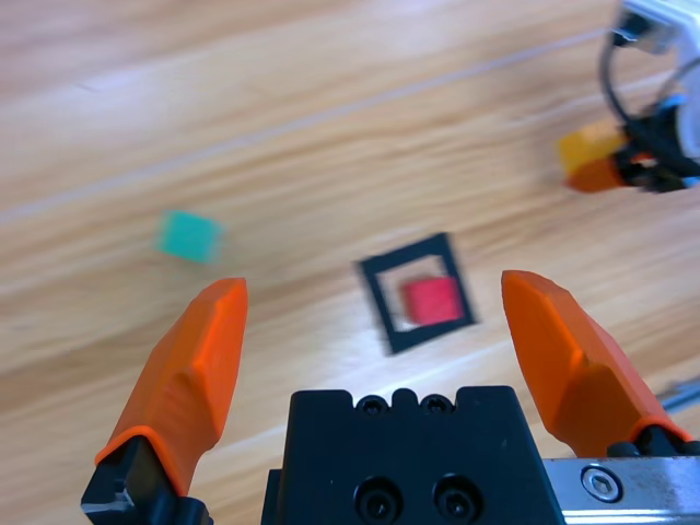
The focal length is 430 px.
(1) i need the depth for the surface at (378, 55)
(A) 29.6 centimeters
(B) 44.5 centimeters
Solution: B
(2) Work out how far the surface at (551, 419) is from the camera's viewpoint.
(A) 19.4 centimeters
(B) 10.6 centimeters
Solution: B
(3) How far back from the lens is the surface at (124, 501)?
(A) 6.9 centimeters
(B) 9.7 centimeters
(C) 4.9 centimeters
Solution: A
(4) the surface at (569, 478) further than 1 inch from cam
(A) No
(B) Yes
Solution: B
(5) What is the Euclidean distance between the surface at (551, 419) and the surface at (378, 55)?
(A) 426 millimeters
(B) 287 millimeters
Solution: A
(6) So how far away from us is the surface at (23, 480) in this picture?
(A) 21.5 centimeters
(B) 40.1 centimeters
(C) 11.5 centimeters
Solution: B
